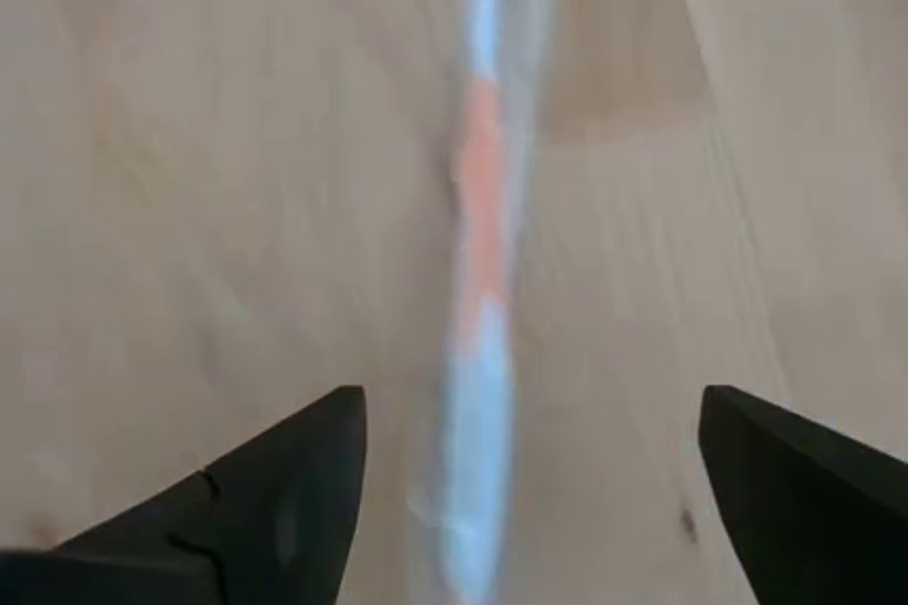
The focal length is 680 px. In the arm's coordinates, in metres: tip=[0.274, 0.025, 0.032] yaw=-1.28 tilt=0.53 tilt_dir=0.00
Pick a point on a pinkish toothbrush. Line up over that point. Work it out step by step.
Pinkish toothbrush: at (483, 229)
Going straight down, the gripper lands at: (485, 406)
Offset right in the picture ≈ -0.001 m
Offset up in the picture ≈ 0.040 m
Picture right, in the arm's axes = (cos(yaw), sin(yaw)) = (cos(-1.28), sin(-1.28)) = (0.287, -0.958)
Picture up, in the arm's axes = (-sin(yaw), cos(yaw)) = (0.958, 0.287)
Move = offset right * picture right + offset up * picture up = -0.001 * (0.287, -0.958) + 0.040 * (0.958, 0.287) = (0.038, 0.012) m
Goal = tip + move = (0.274, 0.025) + (0.038, 0.012) = (0.312, 0.037) m
Length of the move = sqrt(0.038^2 + 0.012^2) = 0.040 m
Lined up already (within 0.02 m)? 0.040 >= 0.02, so no
